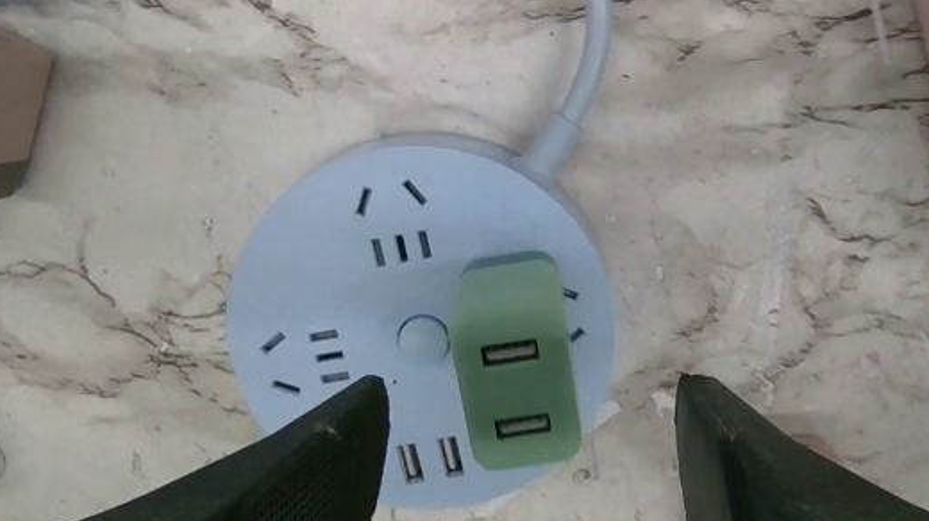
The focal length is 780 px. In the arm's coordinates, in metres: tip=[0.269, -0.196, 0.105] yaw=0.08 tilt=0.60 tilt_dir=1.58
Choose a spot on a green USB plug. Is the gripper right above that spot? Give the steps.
Green USB plug: at (513, 357)
Going straight down, the gripper lands at: (530, 353)
Error right in the picture: about -0.004 m
Error up in the picture: about -0.001 m
Picture right, in the arm's axes = (cos(yaw), sin(yaw)) = (cos(0.08), sin(0.08)) = (0.997, 0.080)
Picture up, in the arm's axes = (-sin(yaw), cos(yaw)) = (-0.080, 0.997)
Move = error right * picture right + error up * picture up = -0.004 * (0.997, 0.080) + (-0.001) * (-0.080, 0.997) = (-0.004, -0.001) m
New position = tip + move = (0.269, -0.196) + (-0.004, -0.001) = (0.265, -0.197) m
Length of the move = sqrt((-0.004)^2 + (-0.001)^2) = 0.004 m
Lined up (within 0.02 m)? 0.004 < 0.02, so yes
